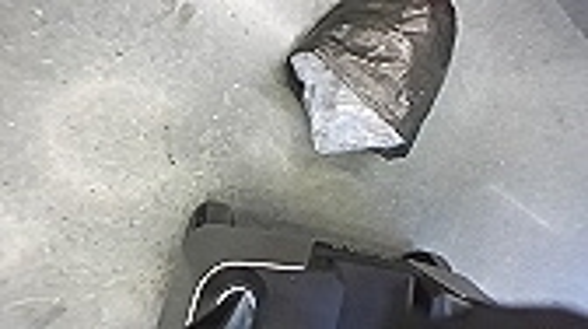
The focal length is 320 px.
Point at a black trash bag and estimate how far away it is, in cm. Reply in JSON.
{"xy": [369, 61], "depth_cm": 58.4}
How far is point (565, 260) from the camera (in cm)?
119.6
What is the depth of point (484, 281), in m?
1.05
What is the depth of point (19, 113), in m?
0.56
